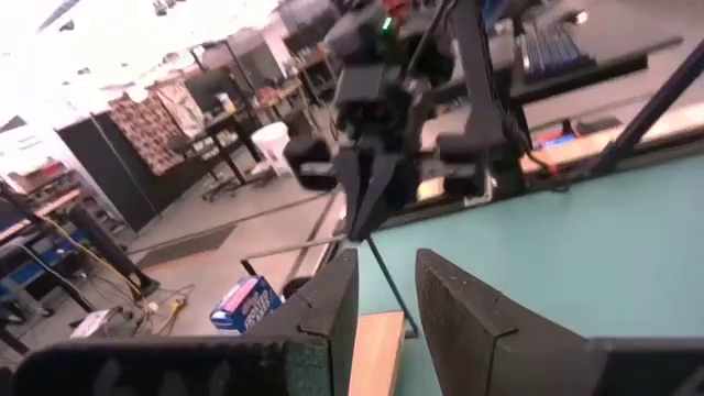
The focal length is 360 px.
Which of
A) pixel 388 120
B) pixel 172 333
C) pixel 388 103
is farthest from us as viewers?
pixel 172 333

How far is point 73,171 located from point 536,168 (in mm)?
5614

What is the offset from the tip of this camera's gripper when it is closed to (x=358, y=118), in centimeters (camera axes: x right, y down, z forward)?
(-0.7, -9.2, 20.4)

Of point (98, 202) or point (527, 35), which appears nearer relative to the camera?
point (527, 35)

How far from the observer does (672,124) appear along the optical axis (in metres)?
0.605

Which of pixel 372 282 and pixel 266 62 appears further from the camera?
pixel 266 62

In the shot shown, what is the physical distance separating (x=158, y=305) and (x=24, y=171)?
10.178 ft

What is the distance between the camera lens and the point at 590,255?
466 millimetres

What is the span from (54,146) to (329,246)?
5.279 meters

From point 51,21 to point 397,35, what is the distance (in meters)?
5.548

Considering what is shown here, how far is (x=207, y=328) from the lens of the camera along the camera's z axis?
236.1 cm

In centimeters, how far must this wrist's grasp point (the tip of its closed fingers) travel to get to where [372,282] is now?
52.5

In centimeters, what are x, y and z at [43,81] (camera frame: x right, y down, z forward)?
(-398.3, -152.7, 450.7)

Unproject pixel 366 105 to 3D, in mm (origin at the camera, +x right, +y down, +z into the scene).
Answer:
(10, -79, 293)

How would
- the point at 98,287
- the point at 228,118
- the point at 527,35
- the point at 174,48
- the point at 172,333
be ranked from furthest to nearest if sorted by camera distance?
the point at 174,48 → the point at 228,118 → the point at 98,287 → the point at 172,333 → the point at 527,35

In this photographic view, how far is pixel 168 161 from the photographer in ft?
17.543

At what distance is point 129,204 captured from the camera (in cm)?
495.1

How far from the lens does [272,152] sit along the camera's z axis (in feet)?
14.237

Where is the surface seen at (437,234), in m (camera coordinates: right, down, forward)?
(0.150, 0.061, 0.650)

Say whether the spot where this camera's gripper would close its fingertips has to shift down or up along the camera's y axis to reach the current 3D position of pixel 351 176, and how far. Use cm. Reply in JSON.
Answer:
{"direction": "up", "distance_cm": 4.1}

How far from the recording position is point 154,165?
523.1 cm

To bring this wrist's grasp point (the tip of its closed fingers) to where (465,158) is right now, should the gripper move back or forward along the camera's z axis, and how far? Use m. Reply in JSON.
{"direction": "forward", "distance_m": 0.181}

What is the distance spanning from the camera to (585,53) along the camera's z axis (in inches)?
34.16

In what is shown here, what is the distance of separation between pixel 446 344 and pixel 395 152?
243 millimetres

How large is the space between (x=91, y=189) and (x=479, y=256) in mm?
5554

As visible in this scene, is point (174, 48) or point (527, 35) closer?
point (527, 35)

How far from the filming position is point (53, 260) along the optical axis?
9.145 ft
